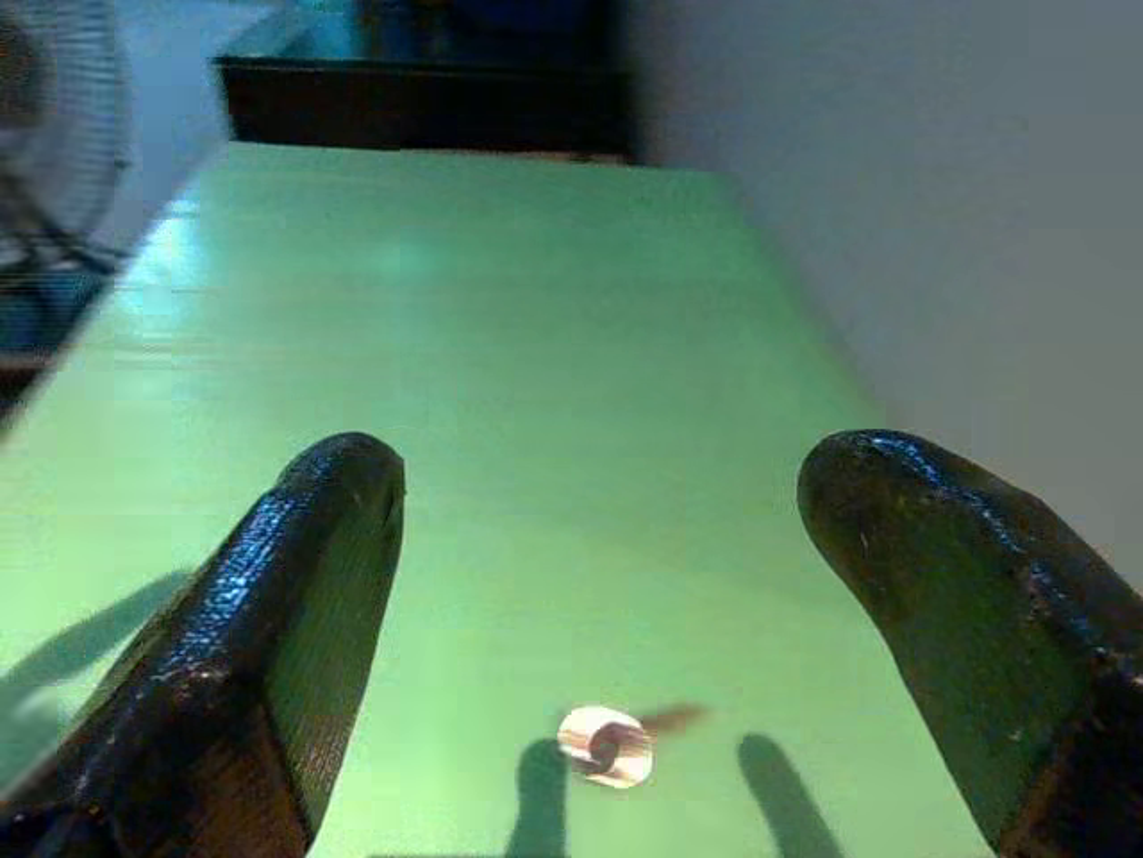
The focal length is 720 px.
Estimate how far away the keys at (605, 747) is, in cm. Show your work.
Real span ≈ 3.0 cm
Edges: (561, 747), (650, 747)
Span in pixels = 650 - 561 = 89 px
Distance from the camera = focal length × real span / span in pixels = 720 × 3.0 / 89 = 24.3 cm
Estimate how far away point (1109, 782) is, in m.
0.060
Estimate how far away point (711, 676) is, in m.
0.261
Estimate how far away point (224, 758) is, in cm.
5.7
